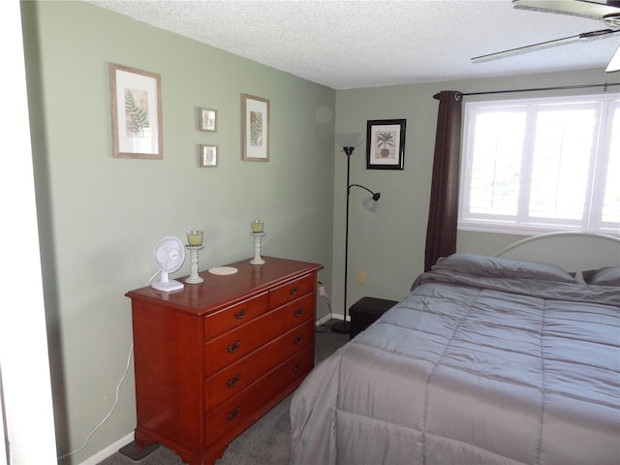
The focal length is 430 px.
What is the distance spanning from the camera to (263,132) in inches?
134

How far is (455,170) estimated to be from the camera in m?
3.84

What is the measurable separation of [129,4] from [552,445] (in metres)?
2.68

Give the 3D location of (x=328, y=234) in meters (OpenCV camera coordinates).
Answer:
(0.20, 0.03, 4.52)

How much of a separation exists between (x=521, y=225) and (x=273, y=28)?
2659mm

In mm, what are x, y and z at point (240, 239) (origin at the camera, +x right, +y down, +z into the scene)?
(-526, 55, 3264)

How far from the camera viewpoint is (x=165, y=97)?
255 cm

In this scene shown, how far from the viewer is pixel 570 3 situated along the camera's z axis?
5.26ft

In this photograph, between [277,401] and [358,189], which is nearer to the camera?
[277,401]

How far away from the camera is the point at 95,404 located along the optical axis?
232 cm

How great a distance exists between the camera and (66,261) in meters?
2.12

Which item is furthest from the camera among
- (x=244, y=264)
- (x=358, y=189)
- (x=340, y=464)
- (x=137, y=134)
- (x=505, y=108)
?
(x=358, y=189)

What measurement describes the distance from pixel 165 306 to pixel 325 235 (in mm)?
2469

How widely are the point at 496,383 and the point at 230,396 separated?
1.37 metres

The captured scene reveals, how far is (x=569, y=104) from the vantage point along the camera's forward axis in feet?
11.5

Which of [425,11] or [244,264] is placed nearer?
[425,11]

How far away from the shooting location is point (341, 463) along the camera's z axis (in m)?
2.02

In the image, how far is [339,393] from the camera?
203 cm

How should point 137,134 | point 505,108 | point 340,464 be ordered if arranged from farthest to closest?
point 505,108 > point 137,134 > point 340,464

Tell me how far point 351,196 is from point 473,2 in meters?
2.50

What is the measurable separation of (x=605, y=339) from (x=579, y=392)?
2.20ft

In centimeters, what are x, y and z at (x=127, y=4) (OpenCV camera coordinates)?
(-91, -114, 215)

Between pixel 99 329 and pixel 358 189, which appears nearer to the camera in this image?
pixel 99 329
